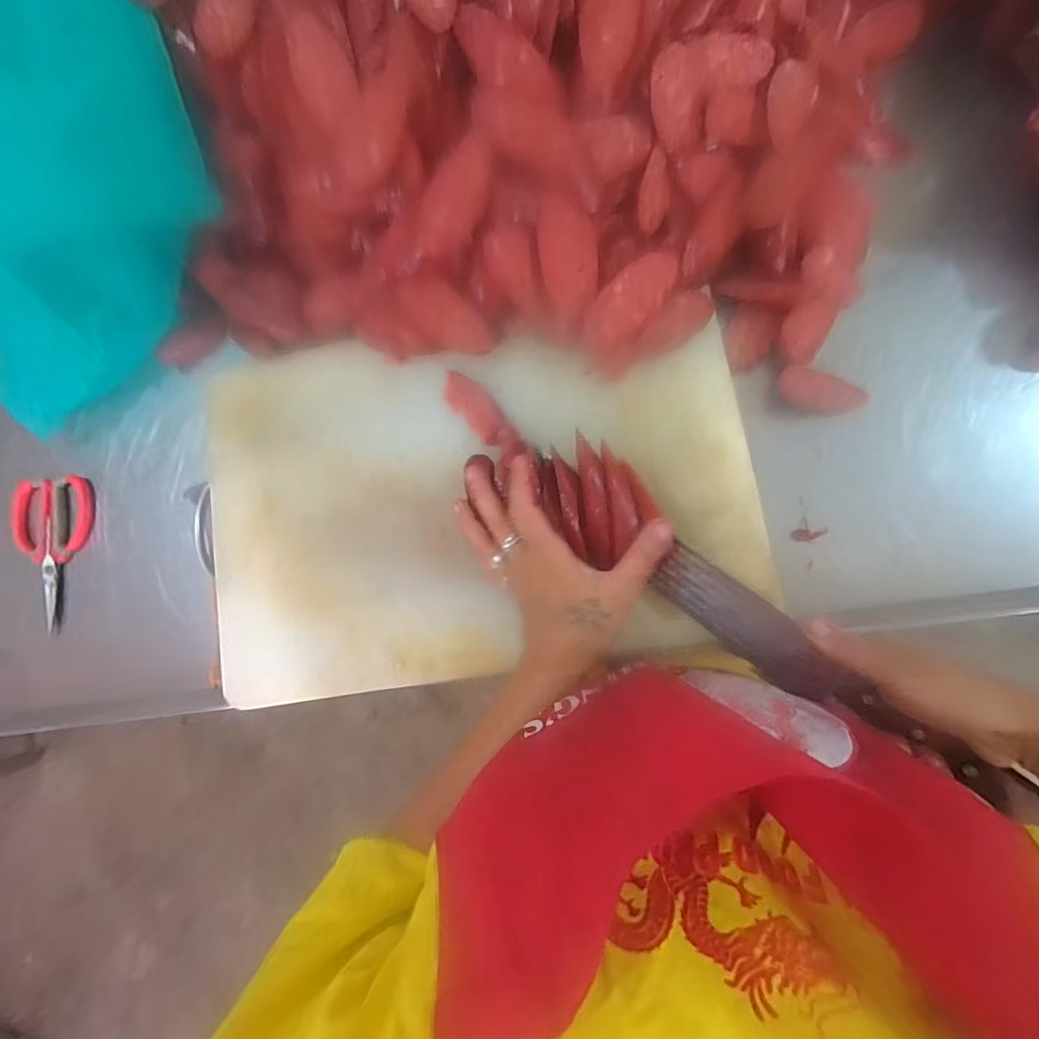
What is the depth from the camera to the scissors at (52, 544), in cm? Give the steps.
Edges: (53, 479), (53, 633)
Actual span across the view ≈ 14.7 cm
Apparent span = 633 − 479 = 154 px
Focal length ≈ 530 px
Distance from the camera = focal length × actual span ÷ apparent span = 530 × 14.7 ÷ 154 = 50.6 cm
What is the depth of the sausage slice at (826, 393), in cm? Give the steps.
Edges: (779, 372), (862, 405)
Actual span across the view ≈ 6.9 cm
Apparent span = √((862 − 779)² + (405 − 372)²) = 89 px
Distance from the camera = focal length × actual span ÷ apparent span = 530 × 6.9 ÷ 89 = 41.1 cm
